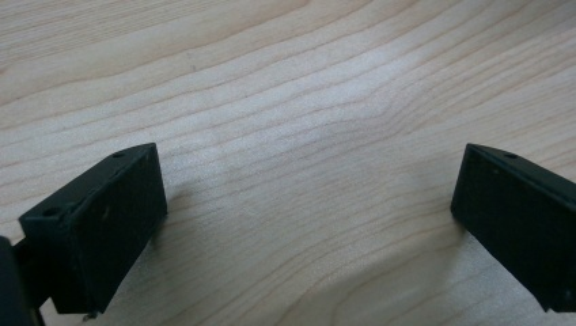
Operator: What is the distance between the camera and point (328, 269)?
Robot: About 89 millimeters
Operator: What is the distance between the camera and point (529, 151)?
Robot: About 104 millimeters
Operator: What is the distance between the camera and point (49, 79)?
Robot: About 112 millimeters
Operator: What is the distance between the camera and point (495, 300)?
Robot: About 86 millimeters
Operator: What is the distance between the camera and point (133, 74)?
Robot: About 113 millimeters
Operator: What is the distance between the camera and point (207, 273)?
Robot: About 89 millimeters
